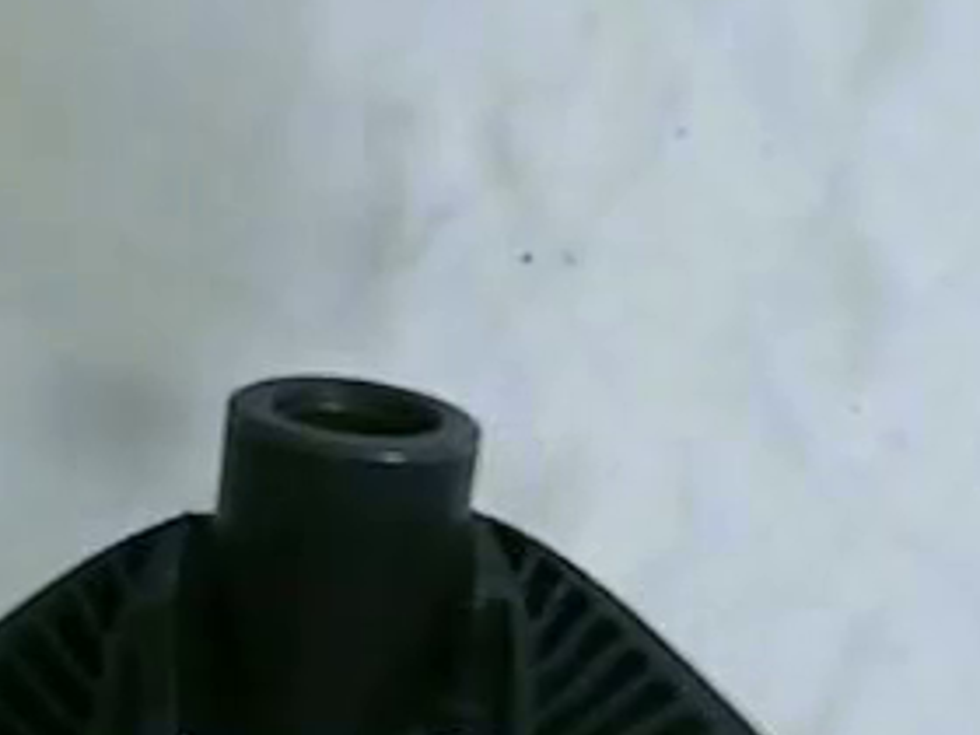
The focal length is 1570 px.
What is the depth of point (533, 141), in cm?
14.6
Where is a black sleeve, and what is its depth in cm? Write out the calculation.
Location: (348, 463)
Endpoints: (193, 609), (456, 667)
Size in the image = √((456 − 193)² + (667 − 609)²) = 269 px
Physical size ≈ 2.1 cm
Distance = focal length × physical size / size in the image = 1570 × 2.1 / 269 = 12.3 cm
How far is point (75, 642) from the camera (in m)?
0.115
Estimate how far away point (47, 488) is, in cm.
15.3
